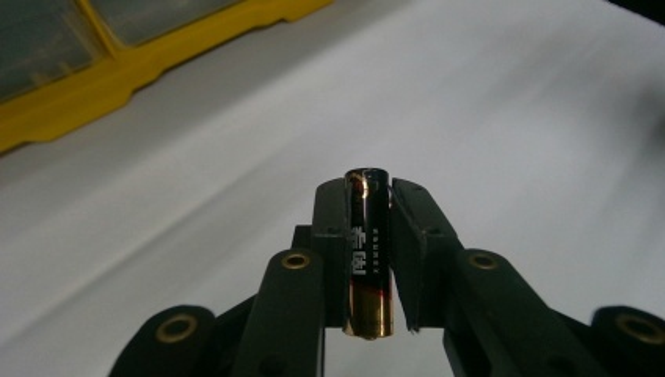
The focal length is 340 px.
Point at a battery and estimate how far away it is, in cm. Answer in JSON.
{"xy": [367, 324], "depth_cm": 8.6}
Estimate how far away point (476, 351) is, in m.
0.064
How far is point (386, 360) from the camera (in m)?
0.158
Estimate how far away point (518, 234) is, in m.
0.195
